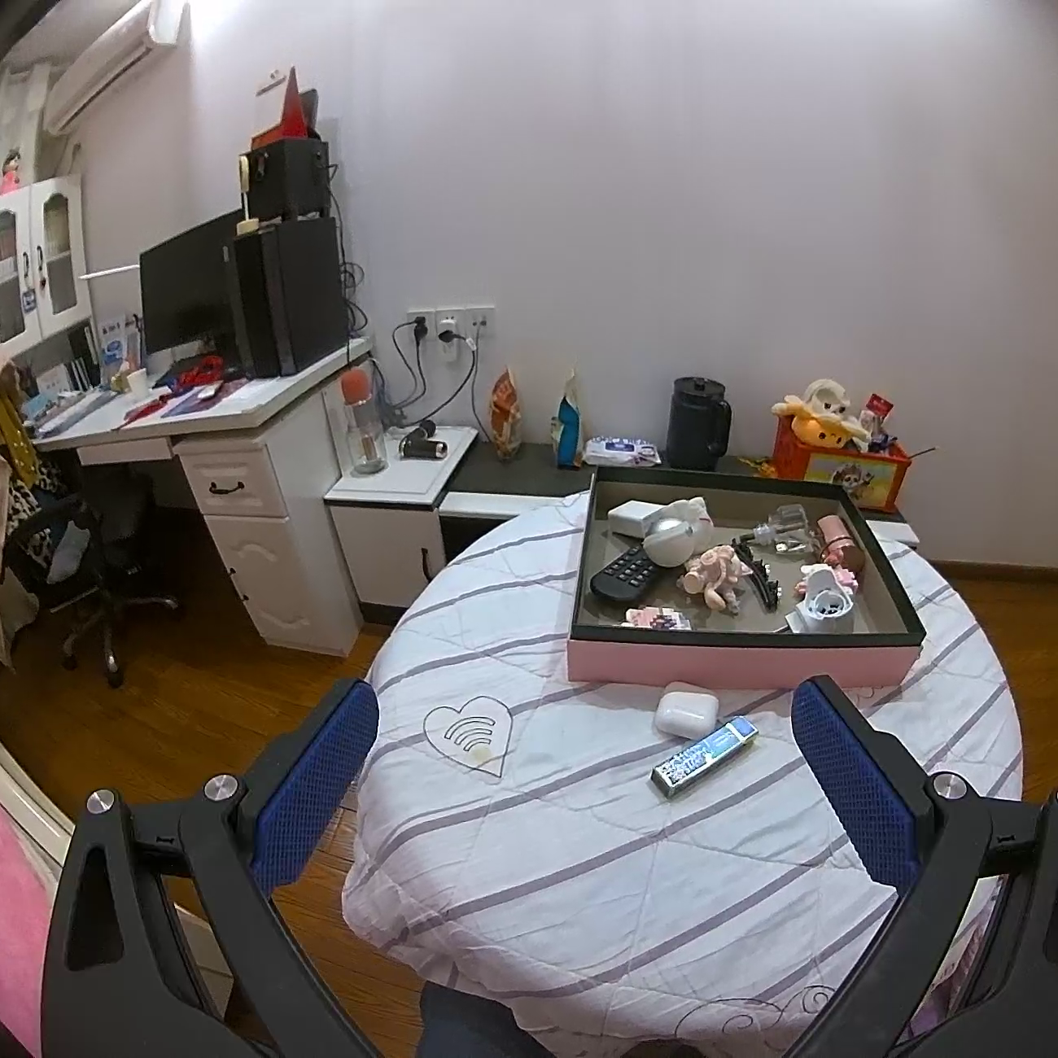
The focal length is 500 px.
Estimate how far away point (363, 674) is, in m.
1.215
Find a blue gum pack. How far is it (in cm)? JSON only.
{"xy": [702, 758], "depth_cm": 29.8}
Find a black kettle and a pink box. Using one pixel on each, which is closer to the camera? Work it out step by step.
Black kettle: at (696, 424), depth ~ 116.8 cm
Pink box: at (743, 662), depth ~ 33.9 cm
Depths: 33.9 < 116.8
Closer to the camera: pink box
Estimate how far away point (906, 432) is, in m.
1.249
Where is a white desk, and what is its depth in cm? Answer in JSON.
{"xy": [251, 456], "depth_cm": 87.3}
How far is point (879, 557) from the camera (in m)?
0.407
